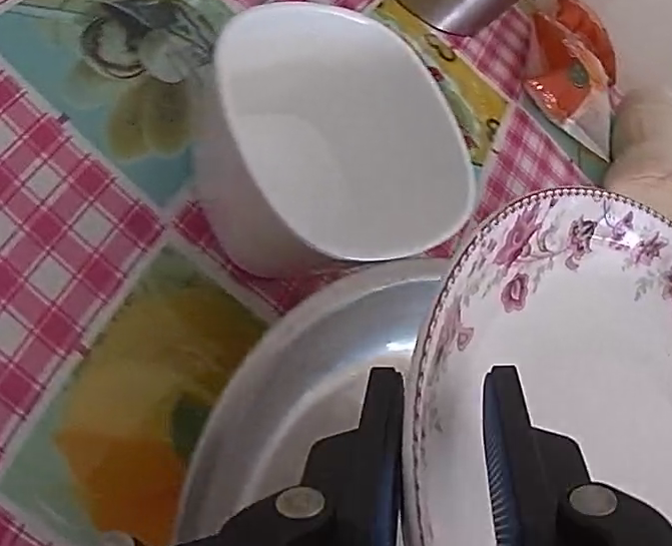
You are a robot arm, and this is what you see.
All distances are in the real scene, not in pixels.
Pixel [595, 91] and pixel [300, 400] sit about 33 centimeters from each other.
The depth at pixel [660, 171] is 39 centimeters.
Out of pixel [300, 400] and pixel [595, 91], the one further from the camera is pixel [595, 91].
From where the picture was taken, pixel [190, 91] is about 26 centimeters away.
The camera is separated from pixel [63, 391] by 19 centimeters.
